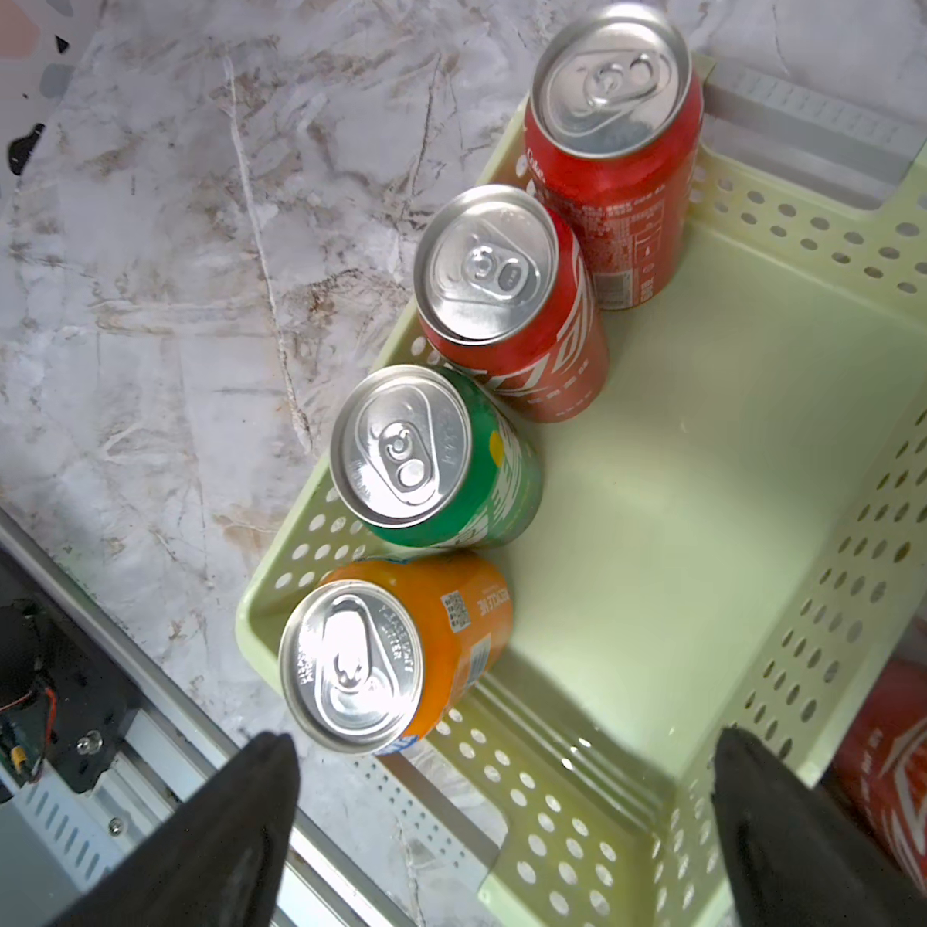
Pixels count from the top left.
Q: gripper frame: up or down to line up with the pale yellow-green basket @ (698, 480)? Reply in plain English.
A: In the gripper's frame, the vertical direction toward the pale yellow-green basket @ (698, 480) is down.
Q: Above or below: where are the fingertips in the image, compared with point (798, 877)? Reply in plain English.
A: The fingertips appear above point (798, 877) in the image.
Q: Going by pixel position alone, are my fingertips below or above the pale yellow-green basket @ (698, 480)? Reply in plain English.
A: In the 2D image, the fingertips are below the pale yellow-green basket @ (698, 480).
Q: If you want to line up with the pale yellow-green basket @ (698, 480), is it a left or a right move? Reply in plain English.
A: The pale yellow-green basket @ (698, 480) is positioned to the gripper's right.
